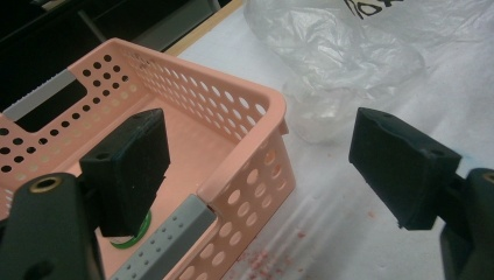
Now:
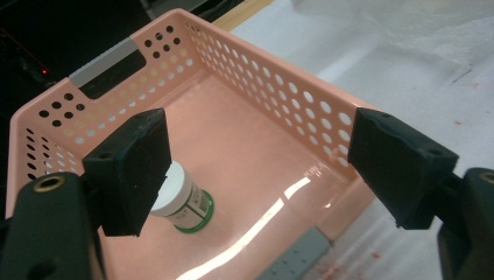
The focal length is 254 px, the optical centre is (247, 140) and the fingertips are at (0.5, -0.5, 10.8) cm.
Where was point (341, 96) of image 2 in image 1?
[254, 88]
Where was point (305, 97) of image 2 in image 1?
[227, 97]
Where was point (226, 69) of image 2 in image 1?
[168, 90]
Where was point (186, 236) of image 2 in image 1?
[121, 251]
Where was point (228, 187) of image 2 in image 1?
[166, 196]
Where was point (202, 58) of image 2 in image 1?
[144, 83]
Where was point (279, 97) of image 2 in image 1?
[211, 105]
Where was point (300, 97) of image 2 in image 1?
[224, 99]
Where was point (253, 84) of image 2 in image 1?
[190, 99]
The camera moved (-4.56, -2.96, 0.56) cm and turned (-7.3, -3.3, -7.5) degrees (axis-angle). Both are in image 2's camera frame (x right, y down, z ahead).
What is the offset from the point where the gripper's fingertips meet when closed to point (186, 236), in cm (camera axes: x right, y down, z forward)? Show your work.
In image 1: (121, 251)
Lens distortion: small
Without the rotation = (121, 251) rotated by (7.3, 3.3, 7.5) degrees = (133, 197)
Shift in x = 133 - 186 = -53 px
Pixels from centre = 133 - 247 = -114 px
Depth = (focal length × move right - pixels from centre × move ahead) / shift = (254 × (-4.56) - (-114) × 0.56) / (-53) = (-1158.24 - (-63.84)) / (-53) = -1094.4 / (-53) = 20.6 cm
Right of the camera = (x - centre x) × depth / focal length = (186 - 247) × 20.6 / 254 = -4.9 cm
Down from the camera = (y - centre y) × depth / focal length = (236 - 140) × 20.6 / 254 = 7.8 cm
Offset = (right, down, depth) - fingertips = (-4.9, 7.8, 20.6) - (0.5, -0.5, 10.8) = (-5.4, 8.3, 9.8) cm
Between the fingers? no
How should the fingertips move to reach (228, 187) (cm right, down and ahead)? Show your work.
In image 1: (166, 196)
Lens distortion: small
Without the rotation = (166, 196) rotated by (7.3, 3.3, 7.5) degrees = (179, 153)
Shift in x = 179 - 228 = -49 px
Pixels from centre = 179 - 247 = -68 px
Depth = (focal length × move right - pixels from centre × move ahead) / shift = (254 × (-4.56) - (-68) × 0.56) / (-49) = (-1158.24 - (-38.08)) / (-49) = -1120.16 / (-49) = 22.9 cm
Right of the camera = (x - centre x) × depth / focal length = (228 - 247) × 22.9 / 254 = -1.7 cm
Down from the camera = (y - centre y) × depth / focal length = (187 - 140) × 22.9 / 254 = 4.2 cm
Offset = (right, down, depth) - fingertips = (-1.7, 4.2, 22.9) - (0.5, -0.5, 10.8) = (-2.2, 4.7, 12.1) cm
Between the fingers? no
